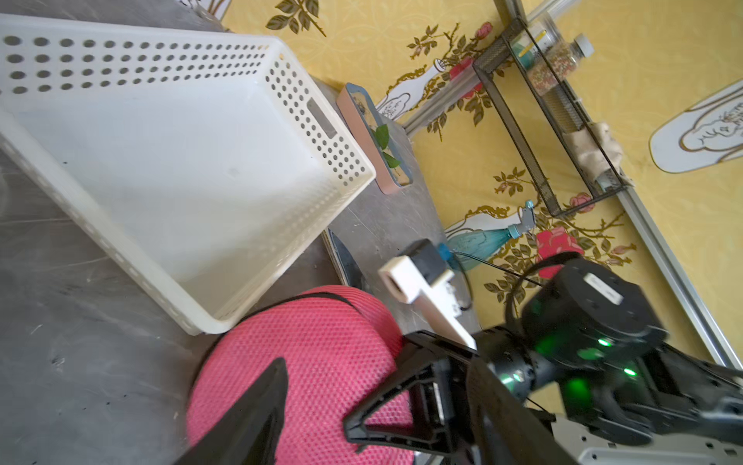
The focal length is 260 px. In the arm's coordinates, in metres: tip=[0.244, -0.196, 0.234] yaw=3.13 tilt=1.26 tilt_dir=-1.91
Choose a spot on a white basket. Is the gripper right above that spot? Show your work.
White basket: at (182, 136)
Where the gripper would land: (211, 404)
Offset right in the image ≈ -0.106 m
Offset up in the image ≈ 0.255 m
Image right, in the arm's axes = (cos(yaw), sin(yaw)) = (cos(3.13), sin(3.13)) = (-1.000, 0.012)
Image up, in the arm's axes = (-sin(yaw), cos(yaw)) = (-0.012, -1.000)
Move = offset right × image right + offset up × image up = -0.106 × (-1.000, 0.012) + 0.255 × (-0.012, -1.000) = (0.103, -0.256) m
Target = tip + move = (0.244, -0.196) + (0.103, -0.256) = (0.347, -0.452) m
Distance to move = √(0.103² + (-0.256)²) = 0.276 m
Lined up (within 0.02 m)? 0.276 ≥ 0.02, so no
